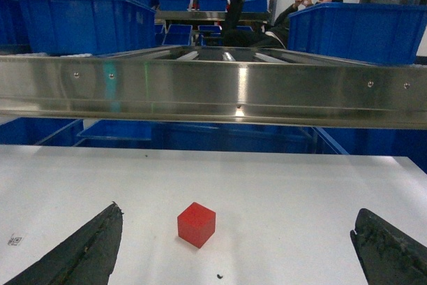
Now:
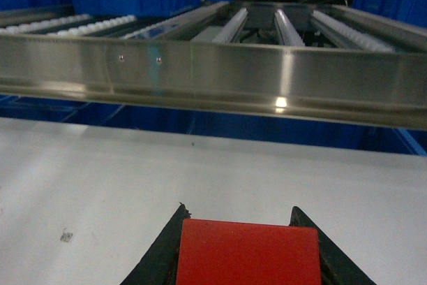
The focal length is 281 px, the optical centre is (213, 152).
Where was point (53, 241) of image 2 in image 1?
[0, 245]
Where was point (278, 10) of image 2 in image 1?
[225, 53]
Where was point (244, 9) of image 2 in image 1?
[195, 51]
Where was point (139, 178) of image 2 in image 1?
[93, 186]
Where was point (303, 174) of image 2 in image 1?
[247, 174]
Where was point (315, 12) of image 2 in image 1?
[257, 54]
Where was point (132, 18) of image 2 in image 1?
[89, 55]
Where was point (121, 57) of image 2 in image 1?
[76, 74]
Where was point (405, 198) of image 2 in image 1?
[333, 187]
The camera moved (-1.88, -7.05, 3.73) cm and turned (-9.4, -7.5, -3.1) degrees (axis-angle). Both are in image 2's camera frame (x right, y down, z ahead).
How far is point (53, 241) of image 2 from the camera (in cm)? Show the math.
Same point in image 1: (0, 245)
Lens distortion: small
With the camera's turn undone = (0, 245) rotated by (9.4, 7.5, 3.1) degrees = (56, 181)
Shift in y = 181 − 241 = -60 px
Pixels from centre = 181 − 152 = 29 px
Depth = (focal length × move down − pixels from centre × move ahead) ÷ shift = (281 × (-7.05) − 29 × 3.73) ÷ (-60) = (-1981.05 − 108.17) ÷ (-60) = -2089.22 ÷ (-60) = 34.8 cm
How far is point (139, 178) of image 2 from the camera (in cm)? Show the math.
Same point in image 1: (93, 186)
Lens distortion: small
With the camera's turn undone = (93, 186) rotated by (9.4, 7.5, 3.1) degrees = (135, 134)
Shift in y = 134 − 178 = -44 px
Pixels from centre = 134 − 152 = -18 px
Depth = (focal length × move down − pixels from centre × move ahead) ÷ shift = (281 × (-7.05) − (-18) × 3.73) ÷ (-44) = (-1981.05 − (-67.14)) ÷ (-44) = -1913.91 ÷ (-44) = 43.5 cm
